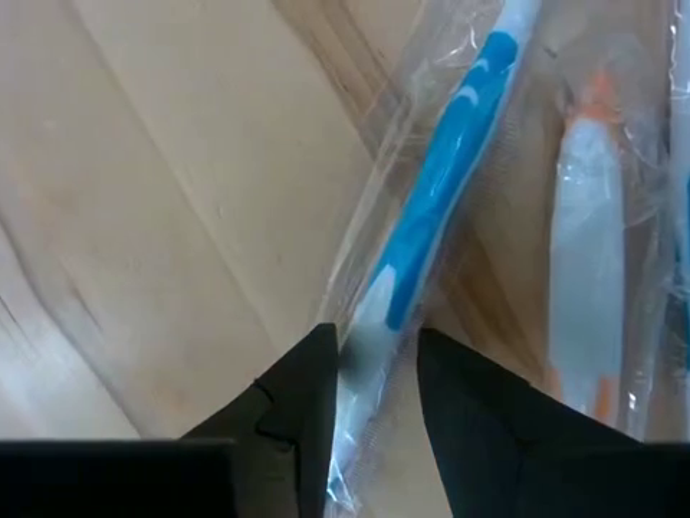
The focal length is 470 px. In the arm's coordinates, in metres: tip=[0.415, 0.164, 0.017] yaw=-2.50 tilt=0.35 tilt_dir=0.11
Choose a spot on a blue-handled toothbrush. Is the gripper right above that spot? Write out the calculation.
Blue-handled toothbrush: at (424, 246)
Going straight down, the gripper lands at: (377, 344)
Gap right in the image ~ 0.011 m
Gap up in the image ~ 0.025 m
Image right, in the arm's axes = (cos(yaw), sin(yaw)) = (cos(-2.50), sin(-2.50)) = (-0.801, -0.598)
Image up, in the arm's axes = (-sin(yaw), cos(yaw)) = (0.598, -0.801)
Move = gap right * image right + gap up * image up = 0.011 * (-0.801, -0.598) + 0.025 * (0.598, -0.801) = (0.006, -0.027) m
Goal = tip + move = (0.415, 0.164) + (0.006, -0.027) = (0.421, 0.137) m
Length of the move = sqrt(0.006**2 + (-0.027)**2) = 0.028 m
Lined up (within 0.02 m)? 0.028 >= 0.02, so no
